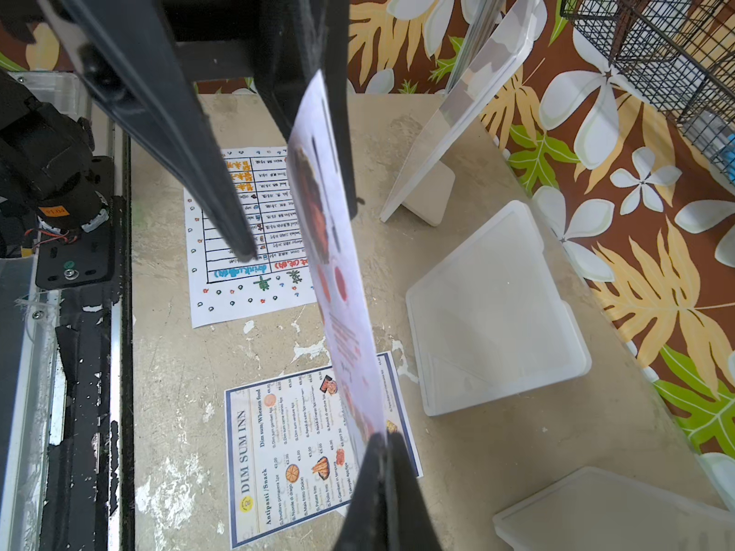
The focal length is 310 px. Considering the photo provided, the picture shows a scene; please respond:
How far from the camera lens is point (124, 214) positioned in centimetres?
46.6

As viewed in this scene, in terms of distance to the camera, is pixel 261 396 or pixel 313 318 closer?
pixel 261 396

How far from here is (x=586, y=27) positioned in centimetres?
50.2

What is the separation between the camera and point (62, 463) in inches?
12.66

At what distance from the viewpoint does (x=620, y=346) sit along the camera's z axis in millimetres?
509

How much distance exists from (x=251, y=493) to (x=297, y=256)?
28.0 cm

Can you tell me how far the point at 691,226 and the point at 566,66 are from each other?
0.34 metres

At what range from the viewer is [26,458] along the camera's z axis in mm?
318

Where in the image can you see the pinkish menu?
(340, 267)

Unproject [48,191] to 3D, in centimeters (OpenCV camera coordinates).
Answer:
(-33.3, -8.2, 34.2)

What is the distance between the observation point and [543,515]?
0.34m

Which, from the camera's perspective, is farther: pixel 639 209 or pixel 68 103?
pixel 68 103

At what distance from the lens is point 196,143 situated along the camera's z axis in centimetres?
7.9

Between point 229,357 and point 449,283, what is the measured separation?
28.8 cm

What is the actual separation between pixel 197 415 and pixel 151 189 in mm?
324

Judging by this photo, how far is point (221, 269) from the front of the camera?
1.454 feet

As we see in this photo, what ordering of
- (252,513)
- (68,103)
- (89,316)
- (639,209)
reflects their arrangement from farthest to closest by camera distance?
(68,103), (639,209), (89,316), (252,513)

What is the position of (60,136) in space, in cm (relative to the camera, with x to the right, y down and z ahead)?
(-31.4, -13.4, 33.4)
